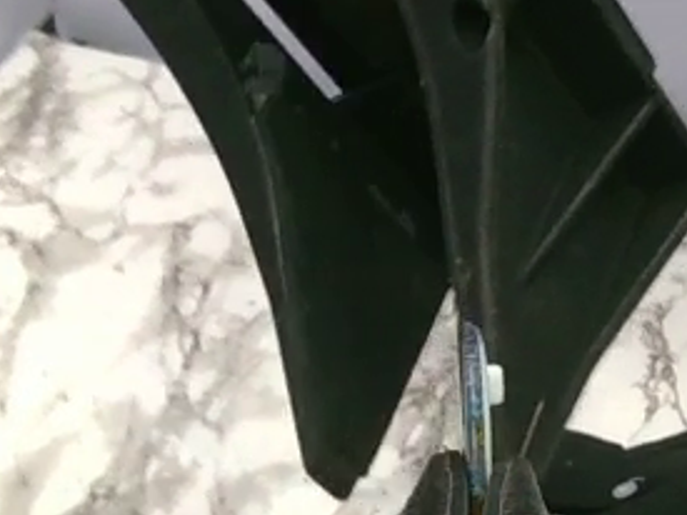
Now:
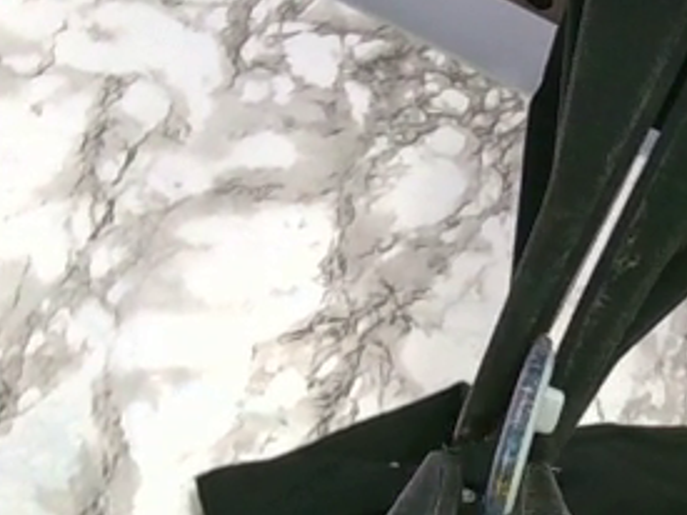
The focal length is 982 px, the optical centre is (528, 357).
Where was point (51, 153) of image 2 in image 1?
[137, 302]
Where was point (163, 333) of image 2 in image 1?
[261, 436]
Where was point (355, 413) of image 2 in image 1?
hidden
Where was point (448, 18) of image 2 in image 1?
hidden
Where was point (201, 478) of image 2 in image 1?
out of view
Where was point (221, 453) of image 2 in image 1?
out of view
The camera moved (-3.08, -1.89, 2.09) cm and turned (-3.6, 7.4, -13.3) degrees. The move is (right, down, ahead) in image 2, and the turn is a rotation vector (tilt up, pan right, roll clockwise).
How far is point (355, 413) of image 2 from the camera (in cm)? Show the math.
Match in image 1: hidden, so can't triangulate
Depth by eye ≈ 49.6 cm
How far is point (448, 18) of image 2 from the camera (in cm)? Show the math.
Match in image 1: hidden, so can't triangulate
Depth by eye ≈ 73.4 cm
